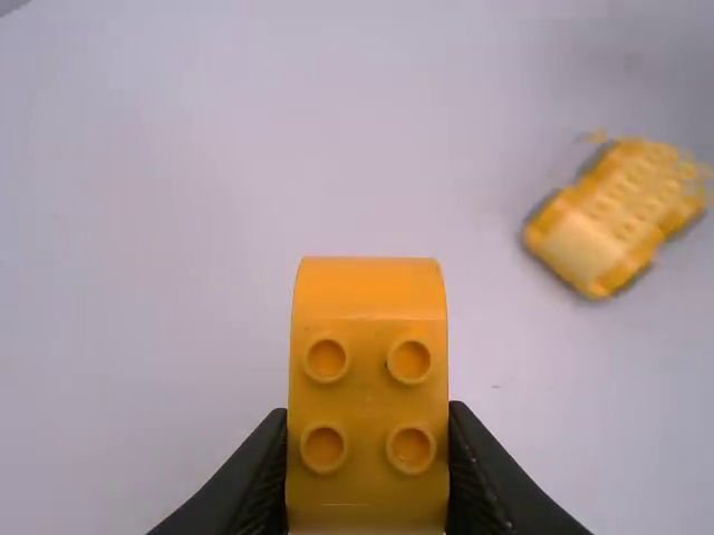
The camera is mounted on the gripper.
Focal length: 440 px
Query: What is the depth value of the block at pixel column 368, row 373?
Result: Approximately 8.4 centimetres
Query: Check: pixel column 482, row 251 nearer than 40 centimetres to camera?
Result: Yes
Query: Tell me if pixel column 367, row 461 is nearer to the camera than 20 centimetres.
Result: Yes
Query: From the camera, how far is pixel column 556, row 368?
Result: Approximately 22.5 centimetres
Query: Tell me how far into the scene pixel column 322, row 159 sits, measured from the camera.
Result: Approximately 27.2 centimetres
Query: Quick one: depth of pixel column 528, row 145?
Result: Approximately 27.2 centimetres
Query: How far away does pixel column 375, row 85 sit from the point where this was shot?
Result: Approximately 29.1 centimetres
